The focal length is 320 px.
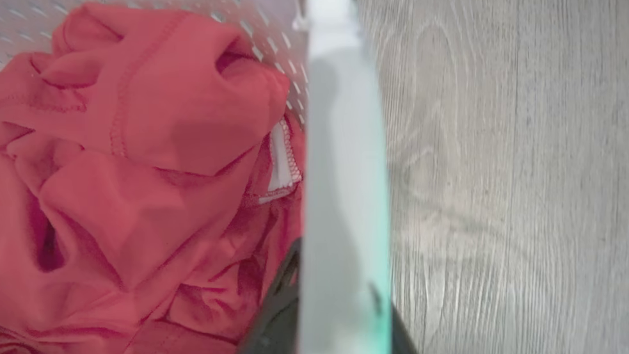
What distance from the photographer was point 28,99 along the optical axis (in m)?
0.144

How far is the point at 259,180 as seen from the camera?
0.155 metres

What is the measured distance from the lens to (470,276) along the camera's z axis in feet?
0.798

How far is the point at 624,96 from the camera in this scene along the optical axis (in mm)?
248

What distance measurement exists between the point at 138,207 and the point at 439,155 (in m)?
0.219

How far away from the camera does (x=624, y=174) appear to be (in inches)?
9.45

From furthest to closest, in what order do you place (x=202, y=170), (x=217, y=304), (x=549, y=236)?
1. (x=549, y=236)
2. (x=217, y=304)
3. (x=202, y=170)

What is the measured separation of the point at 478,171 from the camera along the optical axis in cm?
25.3

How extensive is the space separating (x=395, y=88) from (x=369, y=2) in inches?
3.22

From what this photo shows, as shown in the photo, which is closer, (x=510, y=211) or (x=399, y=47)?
(x=510, y=211)

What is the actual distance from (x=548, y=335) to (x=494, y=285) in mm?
56

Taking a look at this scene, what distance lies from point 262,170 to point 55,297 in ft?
0.374

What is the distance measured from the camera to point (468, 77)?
0.867ft

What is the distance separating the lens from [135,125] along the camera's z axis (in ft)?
0.383

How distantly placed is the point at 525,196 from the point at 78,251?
0.969 ft

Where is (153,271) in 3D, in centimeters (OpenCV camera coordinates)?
(-7.4, 4.4, 14.4)

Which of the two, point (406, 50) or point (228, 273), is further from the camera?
point (406, 50)

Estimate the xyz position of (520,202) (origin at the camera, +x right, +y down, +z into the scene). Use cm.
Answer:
(16.5, 2.0, 24.7)

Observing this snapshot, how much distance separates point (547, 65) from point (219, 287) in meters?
0.302

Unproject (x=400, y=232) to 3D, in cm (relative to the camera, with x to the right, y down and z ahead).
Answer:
(7.0, 4.5, 25.4)

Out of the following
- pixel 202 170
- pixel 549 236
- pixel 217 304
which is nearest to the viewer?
pixel 202 170

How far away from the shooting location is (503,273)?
24.1 centimetres

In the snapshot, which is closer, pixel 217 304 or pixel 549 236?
pixel 217 304
